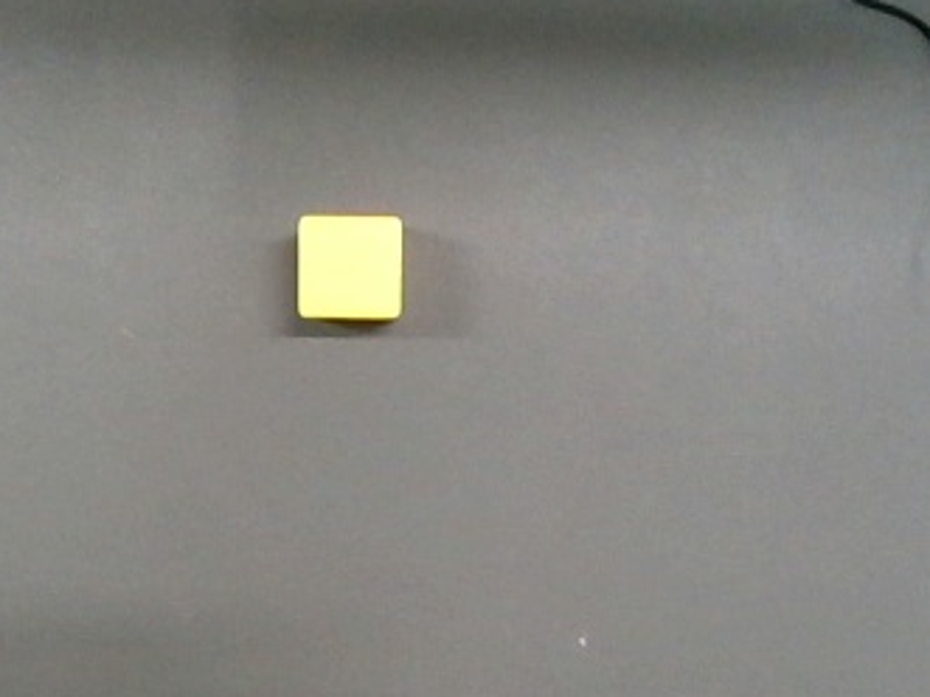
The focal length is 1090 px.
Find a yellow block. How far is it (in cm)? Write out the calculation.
Location: (349, 254)
Edges: (349, 215), (349, 318)
Size in pixels = 318 - 215 = 103 px
Physical size ≈ 5.1 cm
Depth = focal length · physical size / size in pixels = 1090 · 5.1 / 103 = 54.0 cm
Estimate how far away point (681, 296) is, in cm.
58.2
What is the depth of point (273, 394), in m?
0.594
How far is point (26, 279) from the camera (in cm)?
59.0
